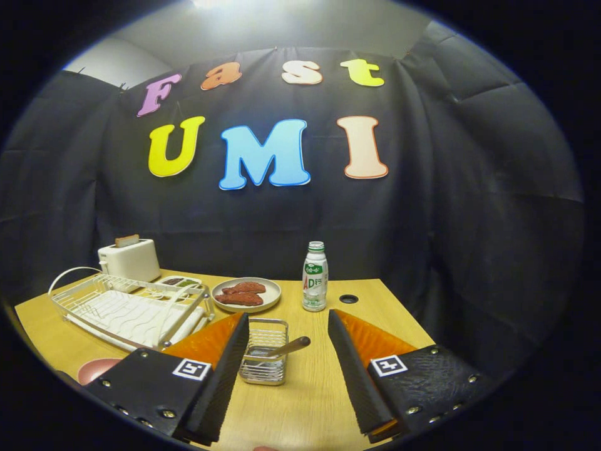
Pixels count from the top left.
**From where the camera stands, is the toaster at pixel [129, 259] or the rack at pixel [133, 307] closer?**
the rack

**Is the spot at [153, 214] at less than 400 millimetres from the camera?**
no

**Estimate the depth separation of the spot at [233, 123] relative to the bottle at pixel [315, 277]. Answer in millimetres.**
roughly 235 millimetres

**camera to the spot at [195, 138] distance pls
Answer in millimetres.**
roughly 680 millimetres

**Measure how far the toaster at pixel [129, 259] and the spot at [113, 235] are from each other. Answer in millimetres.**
roughly 469 millimetres

